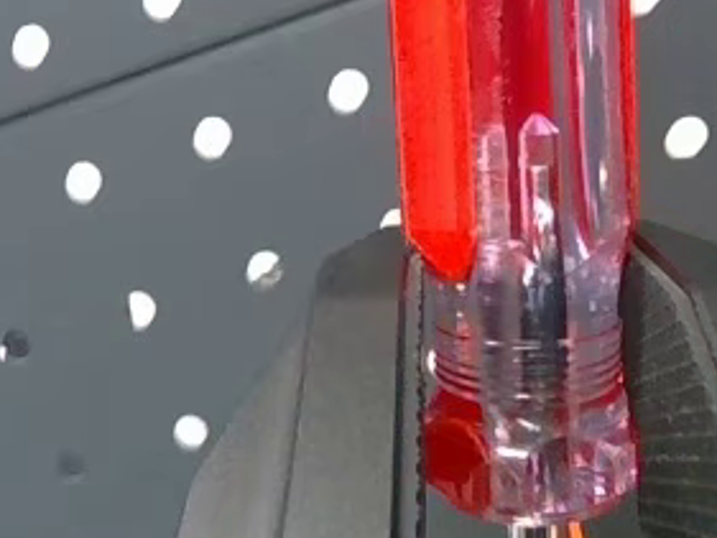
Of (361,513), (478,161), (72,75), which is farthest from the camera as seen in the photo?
(72,75)

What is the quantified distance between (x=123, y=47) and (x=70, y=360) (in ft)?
0.192

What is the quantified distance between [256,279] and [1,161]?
0.159 ft

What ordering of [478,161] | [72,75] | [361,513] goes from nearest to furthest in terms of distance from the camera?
[361,513] → [478,161] → [72,75]

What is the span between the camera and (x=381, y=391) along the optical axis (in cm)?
7.1

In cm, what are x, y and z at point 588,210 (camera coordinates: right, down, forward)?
(2.0, -0.5, 8.6)

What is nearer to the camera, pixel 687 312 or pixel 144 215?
pixel 687 312

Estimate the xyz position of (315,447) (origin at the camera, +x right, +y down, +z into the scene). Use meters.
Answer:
(-0.003, 0.012, 0.068)

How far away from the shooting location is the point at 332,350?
0.076 m

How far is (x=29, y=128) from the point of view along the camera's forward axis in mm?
175

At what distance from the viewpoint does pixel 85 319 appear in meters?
0.185

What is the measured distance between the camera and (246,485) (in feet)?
0.222

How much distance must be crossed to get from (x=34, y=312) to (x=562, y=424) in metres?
0.122

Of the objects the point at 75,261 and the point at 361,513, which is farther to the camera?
the point at 75,261

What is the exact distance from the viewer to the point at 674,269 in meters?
0.082

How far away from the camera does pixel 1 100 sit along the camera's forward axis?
17.4cm

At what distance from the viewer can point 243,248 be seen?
176 millimetres

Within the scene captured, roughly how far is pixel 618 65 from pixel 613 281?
19mm

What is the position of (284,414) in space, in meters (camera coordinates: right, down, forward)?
(-0.005, 0.010, 0.071)

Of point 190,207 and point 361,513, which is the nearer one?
point 361,513

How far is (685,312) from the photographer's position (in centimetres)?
7.7

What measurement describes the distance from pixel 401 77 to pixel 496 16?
1.2 cm
